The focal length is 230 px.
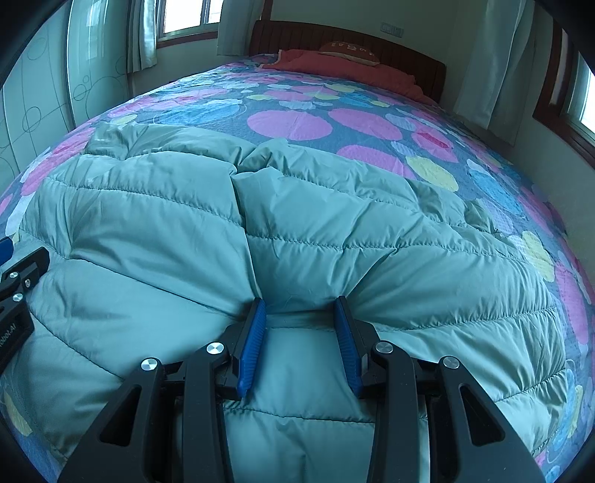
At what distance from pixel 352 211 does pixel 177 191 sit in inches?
4.09

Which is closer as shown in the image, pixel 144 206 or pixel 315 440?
pixel 315 440

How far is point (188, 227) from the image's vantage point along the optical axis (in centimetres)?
10.7

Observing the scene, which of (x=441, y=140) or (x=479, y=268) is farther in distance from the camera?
(x=441, y=140)

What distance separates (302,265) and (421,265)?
69 millimetres

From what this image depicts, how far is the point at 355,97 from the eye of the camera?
552mm

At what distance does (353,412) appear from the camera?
7.6 cm

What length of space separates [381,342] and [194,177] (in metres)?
0.128

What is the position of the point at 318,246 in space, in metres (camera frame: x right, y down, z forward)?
(0.009, -0.001, 0.122)

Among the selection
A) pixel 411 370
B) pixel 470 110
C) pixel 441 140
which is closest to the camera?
pixel 411 370

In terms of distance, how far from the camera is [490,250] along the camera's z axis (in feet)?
0.431

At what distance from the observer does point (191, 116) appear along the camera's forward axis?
0.985 ft

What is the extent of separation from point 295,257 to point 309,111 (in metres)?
0.373

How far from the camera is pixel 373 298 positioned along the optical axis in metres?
0.118

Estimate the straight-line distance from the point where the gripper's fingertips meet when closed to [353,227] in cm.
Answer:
5.7

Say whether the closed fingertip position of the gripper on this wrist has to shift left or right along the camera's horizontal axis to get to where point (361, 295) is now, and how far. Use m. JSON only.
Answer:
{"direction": "right", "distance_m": 0.032}

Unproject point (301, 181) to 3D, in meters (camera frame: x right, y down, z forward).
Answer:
(0.000, -0.042, 0.137)

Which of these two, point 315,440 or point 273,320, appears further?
point 273,320

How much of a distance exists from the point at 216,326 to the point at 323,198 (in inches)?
3.67

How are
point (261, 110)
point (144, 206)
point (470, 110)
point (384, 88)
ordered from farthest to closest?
point (384, 88) > point (470, 110) > point (261, 110) > point (144, 206)

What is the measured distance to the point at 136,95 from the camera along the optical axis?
1445 mm

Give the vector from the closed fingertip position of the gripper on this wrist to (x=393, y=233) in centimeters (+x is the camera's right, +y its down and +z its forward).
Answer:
(5.5, -4.6, 0.2)

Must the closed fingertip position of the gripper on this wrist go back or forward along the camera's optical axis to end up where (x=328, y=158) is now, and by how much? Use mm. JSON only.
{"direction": "forward", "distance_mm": 35}

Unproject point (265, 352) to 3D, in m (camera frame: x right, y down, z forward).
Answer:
(-0.017, 0.048, 0.099)

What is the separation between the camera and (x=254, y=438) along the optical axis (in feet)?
0.217

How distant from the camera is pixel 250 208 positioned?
12.2 cm

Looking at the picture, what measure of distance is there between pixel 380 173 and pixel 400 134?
294 millimetres
